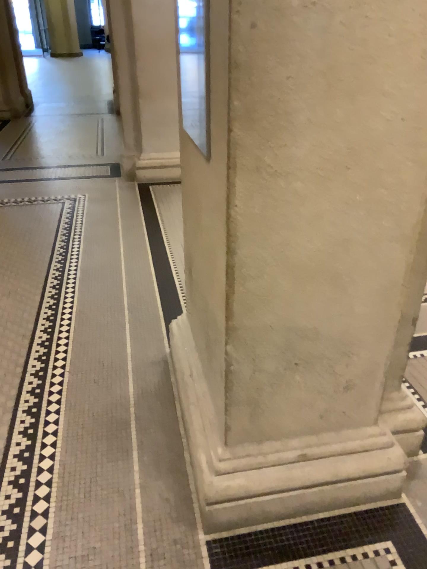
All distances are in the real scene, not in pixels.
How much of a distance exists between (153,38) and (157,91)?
19.0 inches

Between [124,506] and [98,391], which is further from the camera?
[98,391]

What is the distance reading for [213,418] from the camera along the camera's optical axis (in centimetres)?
162

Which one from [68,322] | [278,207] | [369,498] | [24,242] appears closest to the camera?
[278,207]

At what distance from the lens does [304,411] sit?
154cm

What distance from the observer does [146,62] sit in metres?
4.68

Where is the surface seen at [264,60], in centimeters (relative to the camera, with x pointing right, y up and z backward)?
(11, 47, -100)

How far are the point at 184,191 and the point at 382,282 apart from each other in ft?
2.71

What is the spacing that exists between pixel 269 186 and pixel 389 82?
14.1 inches

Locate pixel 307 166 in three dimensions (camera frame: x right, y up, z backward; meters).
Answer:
(0.23, 0.27, -1.14)

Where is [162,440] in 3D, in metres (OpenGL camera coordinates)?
(-0.21, -0.67, -1.92)

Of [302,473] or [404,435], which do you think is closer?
[302,473]

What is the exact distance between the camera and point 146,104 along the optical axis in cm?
487

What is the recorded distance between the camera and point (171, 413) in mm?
2061

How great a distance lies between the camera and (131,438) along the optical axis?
6.32 feet

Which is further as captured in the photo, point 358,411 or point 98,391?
point 98,391

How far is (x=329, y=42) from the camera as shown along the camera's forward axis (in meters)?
1.01

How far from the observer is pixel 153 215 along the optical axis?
13.5 ft

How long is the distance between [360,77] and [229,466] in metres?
1.21

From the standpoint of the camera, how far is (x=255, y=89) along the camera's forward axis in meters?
1.02

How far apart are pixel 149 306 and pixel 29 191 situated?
266cm

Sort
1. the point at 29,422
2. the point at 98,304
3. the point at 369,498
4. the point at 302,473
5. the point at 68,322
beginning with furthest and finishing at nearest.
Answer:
1. the point at 98,304
2. the point at 68,322
3. the point at 29,422
4. the point at 369,498
5. the point at 302,473

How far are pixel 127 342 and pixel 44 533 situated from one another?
3.53ft
